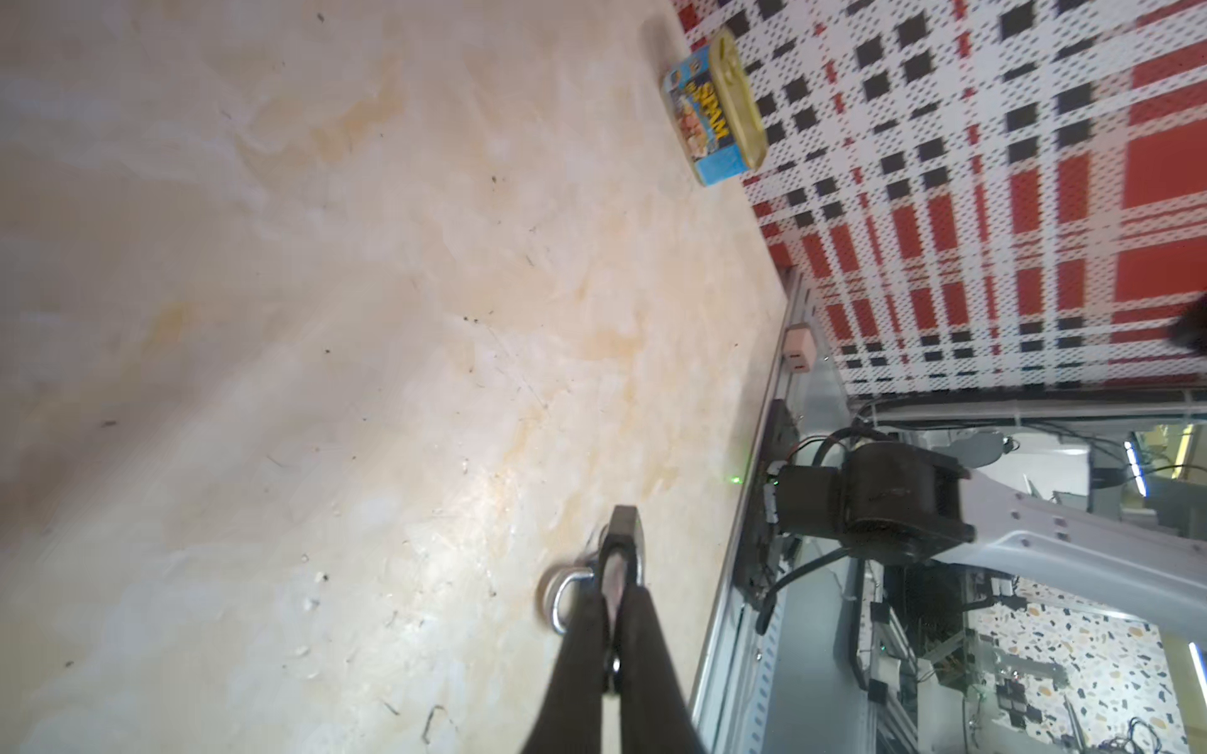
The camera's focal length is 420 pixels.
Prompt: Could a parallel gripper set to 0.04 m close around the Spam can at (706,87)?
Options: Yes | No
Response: No

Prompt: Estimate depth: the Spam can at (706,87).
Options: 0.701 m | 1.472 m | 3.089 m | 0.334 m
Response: 0.334 m

